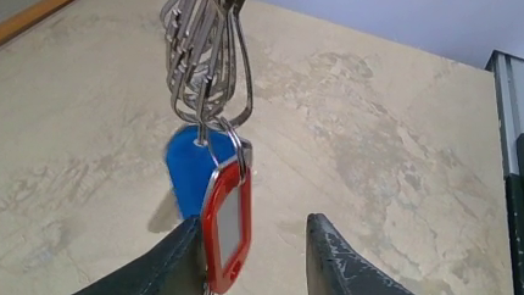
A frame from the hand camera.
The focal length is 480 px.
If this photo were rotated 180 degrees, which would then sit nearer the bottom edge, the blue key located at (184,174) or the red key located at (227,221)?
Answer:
the blue key
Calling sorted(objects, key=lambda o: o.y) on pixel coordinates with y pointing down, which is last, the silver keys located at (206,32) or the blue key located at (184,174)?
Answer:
the blue key
